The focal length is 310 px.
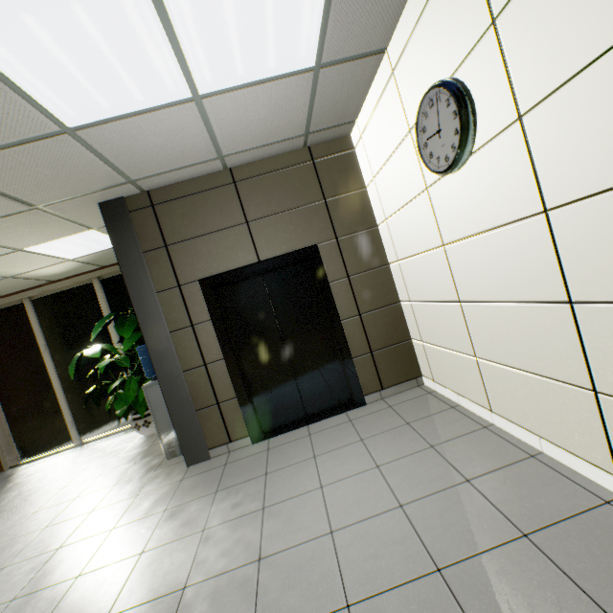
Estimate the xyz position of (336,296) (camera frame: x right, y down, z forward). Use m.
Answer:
(0.38, -0.13, 3.85)

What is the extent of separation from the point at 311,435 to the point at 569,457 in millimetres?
2307

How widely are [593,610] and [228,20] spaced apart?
3444 millimetres

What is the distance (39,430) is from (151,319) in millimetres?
5083

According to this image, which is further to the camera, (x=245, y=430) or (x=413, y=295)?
(x=245, y=430)

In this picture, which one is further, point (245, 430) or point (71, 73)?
point (245, 430)

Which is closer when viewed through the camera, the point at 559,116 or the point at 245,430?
the point at 559,116

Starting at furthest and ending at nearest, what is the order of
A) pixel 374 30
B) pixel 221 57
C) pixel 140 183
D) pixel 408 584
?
1. pixel 140 183
2. pixel 374 30
3. pixel 221 57
4. pixel 408 584

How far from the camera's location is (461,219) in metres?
2.28

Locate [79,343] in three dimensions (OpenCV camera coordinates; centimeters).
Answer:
(-467, 76, 631)

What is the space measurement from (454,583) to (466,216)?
2.17 meters

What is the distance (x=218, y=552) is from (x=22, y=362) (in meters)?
6.57

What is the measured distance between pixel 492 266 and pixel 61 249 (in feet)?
18.3

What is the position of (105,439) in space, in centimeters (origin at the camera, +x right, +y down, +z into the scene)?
(-395, 261, 604)

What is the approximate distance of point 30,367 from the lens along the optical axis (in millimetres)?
6238

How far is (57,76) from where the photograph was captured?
6.14 feet

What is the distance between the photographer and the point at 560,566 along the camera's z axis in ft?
4.71

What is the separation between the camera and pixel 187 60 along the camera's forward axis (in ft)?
6.71

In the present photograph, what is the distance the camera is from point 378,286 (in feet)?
12.8

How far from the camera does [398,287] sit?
3.83 m

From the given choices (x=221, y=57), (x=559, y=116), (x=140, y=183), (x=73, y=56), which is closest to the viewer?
(x=559, y=116)

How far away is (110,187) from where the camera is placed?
3.33 meters

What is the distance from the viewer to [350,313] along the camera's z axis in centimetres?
387
